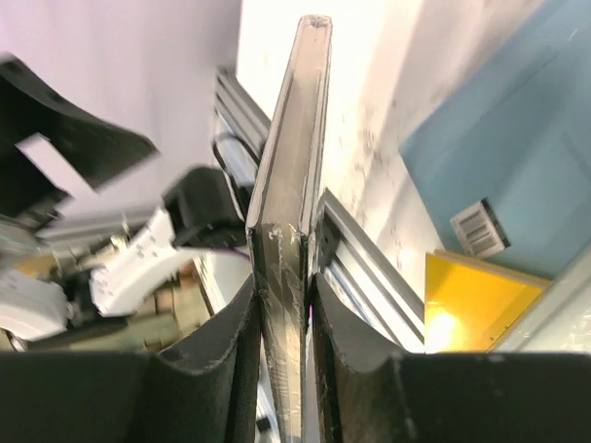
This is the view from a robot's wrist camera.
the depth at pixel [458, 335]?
Around 247 mm.
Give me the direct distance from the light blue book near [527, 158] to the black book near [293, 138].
Around 159 mm.
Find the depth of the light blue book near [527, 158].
Around 207 mm.
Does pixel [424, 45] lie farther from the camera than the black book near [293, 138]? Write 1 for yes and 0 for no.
1
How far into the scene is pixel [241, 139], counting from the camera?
Around 588 mm.
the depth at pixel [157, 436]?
Around 35 mm.
